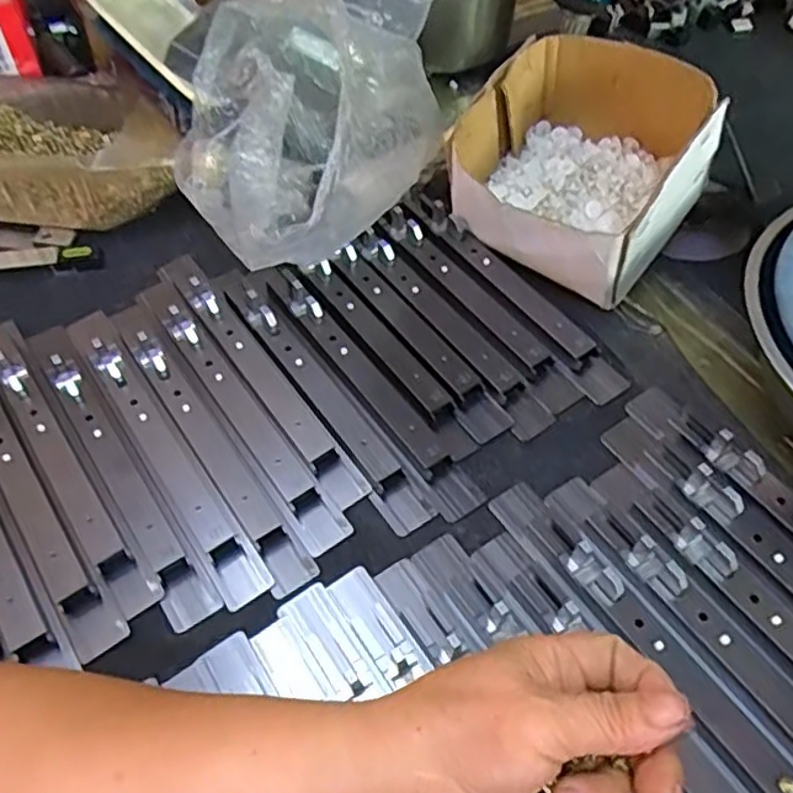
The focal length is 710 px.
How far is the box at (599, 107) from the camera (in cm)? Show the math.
Opposite edges: (641, 46), (521, 265)
True size ≈ 16.0 cm
Size in the image = √((641 − 521)² + (265 − 46)²) = 250 px
Depth = focal length × true size ÷ size in the image = 710 × 16.0 ÷ 250 = 45.4 cm
